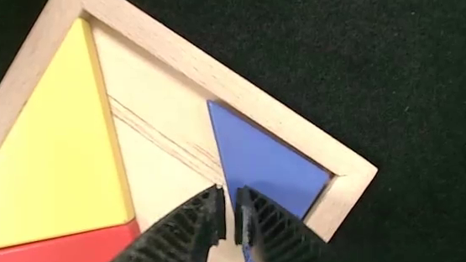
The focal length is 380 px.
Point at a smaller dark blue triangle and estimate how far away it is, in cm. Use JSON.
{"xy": [264, 166], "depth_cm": 13.3}
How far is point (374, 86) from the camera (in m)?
0.137
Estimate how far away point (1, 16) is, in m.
0.131
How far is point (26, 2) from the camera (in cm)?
13.1
